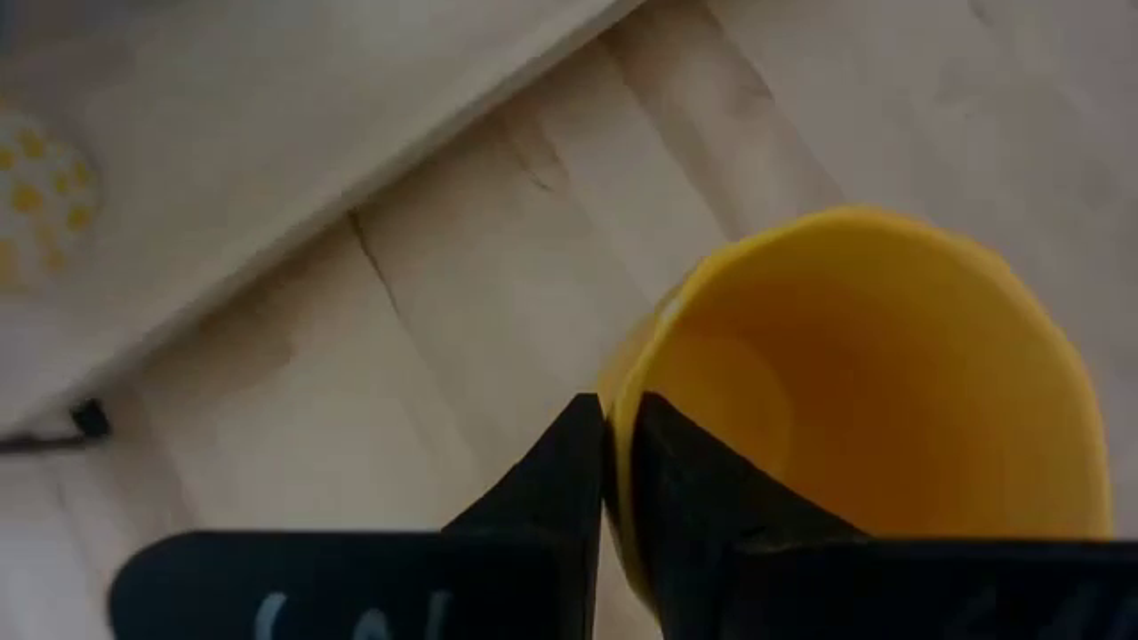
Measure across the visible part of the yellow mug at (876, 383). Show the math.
Real size ≈ 8.2 cm
Endpoints: (608, 417), (1080, 359)
Size in the image = √((1080 − 608)² + (417 − 359)²) = 476 px
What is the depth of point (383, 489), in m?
0.233
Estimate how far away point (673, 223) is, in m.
0.242
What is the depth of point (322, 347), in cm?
24.4
